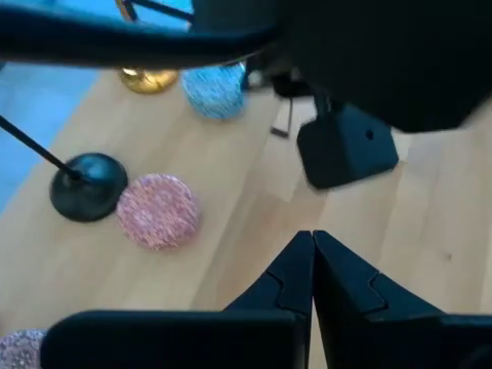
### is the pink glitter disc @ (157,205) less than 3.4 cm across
nope

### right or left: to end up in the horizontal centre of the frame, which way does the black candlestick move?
right

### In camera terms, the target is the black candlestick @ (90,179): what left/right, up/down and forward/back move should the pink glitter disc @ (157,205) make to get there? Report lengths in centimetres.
left by 6.9 cm, up by 2.2 cm, forward by 2.4 cm

